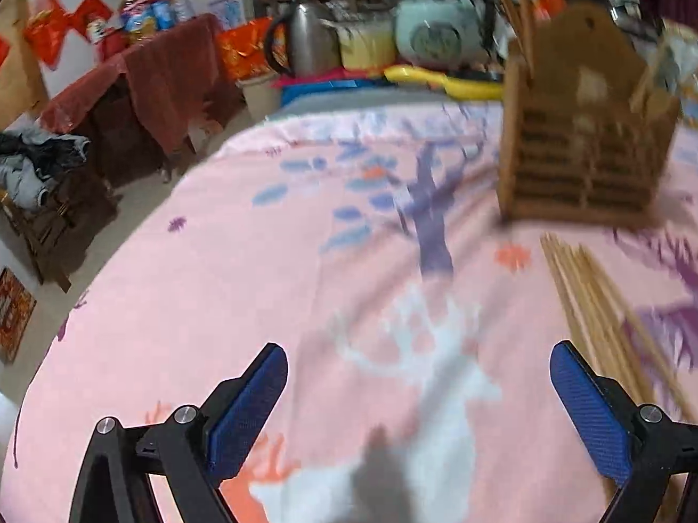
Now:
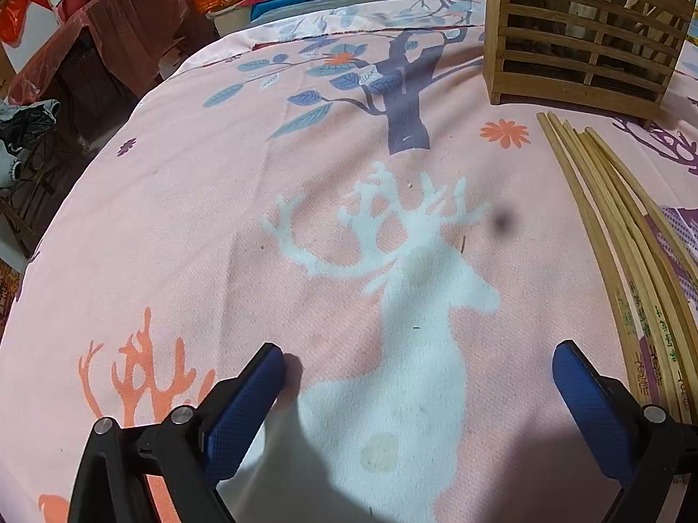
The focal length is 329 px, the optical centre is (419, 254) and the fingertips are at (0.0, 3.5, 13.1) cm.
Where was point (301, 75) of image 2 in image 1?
[342, 188]
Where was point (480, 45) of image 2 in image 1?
[495, 164]
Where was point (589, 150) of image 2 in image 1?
[579, 267]
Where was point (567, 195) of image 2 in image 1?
[558, 310]
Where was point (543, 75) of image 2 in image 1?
[546, 202]
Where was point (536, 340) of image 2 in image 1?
[529, 420]
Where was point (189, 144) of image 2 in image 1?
[244, 240]
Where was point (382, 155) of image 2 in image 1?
[415, 277]
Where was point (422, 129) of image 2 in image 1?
[447, 254]
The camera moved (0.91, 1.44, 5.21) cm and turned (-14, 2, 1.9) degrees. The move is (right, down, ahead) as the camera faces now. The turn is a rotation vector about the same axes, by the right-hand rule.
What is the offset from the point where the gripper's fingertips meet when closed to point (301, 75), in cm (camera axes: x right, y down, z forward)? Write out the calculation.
In image 1: (342, 188)
Lens distortion: too large to triangulate
Estimated depth: about 23.5 cm
Right of the camera: about -10.0 cm
Down from the camera: about -15.1 cm
From the fingertips = (right, down, depth) - fingertips = (-10.0, -15.1, 23.5) - (0.0, 3.5, 13.1) = (-10.0, -18.6, 10.4) cm
Between the fingers? no
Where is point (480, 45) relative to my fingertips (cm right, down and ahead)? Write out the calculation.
In image 1: (495, 164)
Lens distortion: too large to triangulate
Estimated depth: about 25.8 cm
Right of the camera: about 5.7 cm
Down from the camera: about -19.5 cm
From the fingertips = (right, down, depth) - fingertips = (5.7, -19.5, 25.8) - (0.0, 3.5, 13.1) = (5.7, -23.0, 12.7) cm
Between the fingers? no
